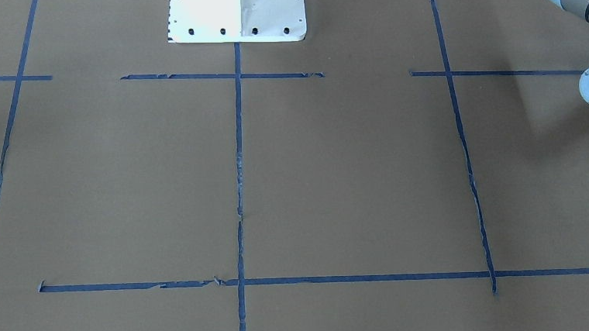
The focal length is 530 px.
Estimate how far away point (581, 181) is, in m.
0.934
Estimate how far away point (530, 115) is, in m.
0.990
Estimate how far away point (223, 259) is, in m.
0.849
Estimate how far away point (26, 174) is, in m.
0.893
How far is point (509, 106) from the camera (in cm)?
100.4
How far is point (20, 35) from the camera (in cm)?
101.3
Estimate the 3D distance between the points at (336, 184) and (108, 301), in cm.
41.6
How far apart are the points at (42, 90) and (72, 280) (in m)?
0.370
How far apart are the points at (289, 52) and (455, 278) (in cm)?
51.8
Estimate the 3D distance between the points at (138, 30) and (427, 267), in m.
0.691
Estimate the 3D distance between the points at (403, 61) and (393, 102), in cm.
10.2
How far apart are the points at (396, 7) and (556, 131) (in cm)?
39.3
